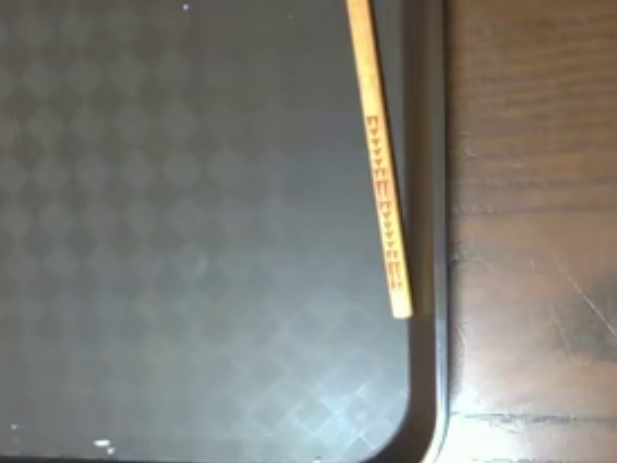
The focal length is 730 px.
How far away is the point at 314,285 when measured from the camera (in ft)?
0.887

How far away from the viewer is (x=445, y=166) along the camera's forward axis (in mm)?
254

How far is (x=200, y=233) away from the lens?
0.276 meters

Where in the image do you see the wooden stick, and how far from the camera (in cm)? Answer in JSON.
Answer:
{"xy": [374, 110], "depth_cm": 25.3}

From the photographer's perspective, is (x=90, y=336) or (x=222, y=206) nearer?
(x=222, y=206)

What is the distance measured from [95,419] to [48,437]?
0.024 meters

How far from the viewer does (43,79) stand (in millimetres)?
279

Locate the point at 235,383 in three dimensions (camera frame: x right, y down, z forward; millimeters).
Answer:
(-28, 60, 285)

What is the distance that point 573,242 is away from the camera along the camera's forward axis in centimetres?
25.0

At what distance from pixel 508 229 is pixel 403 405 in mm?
78

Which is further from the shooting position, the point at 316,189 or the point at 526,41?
the point at 316,189

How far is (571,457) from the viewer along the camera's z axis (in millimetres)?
263

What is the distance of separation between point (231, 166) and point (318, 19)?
0.061 m

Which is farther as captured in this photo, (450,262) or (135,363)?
(135,363)

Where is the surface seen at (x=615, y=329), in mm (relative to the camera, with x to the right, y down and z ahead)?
(111, 35, 252)

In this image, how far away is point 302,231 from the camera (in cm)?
26.7

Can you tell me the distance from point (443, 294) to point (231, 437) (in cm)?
10.4

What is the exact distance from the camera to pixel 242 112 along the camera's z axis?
0.265 metres
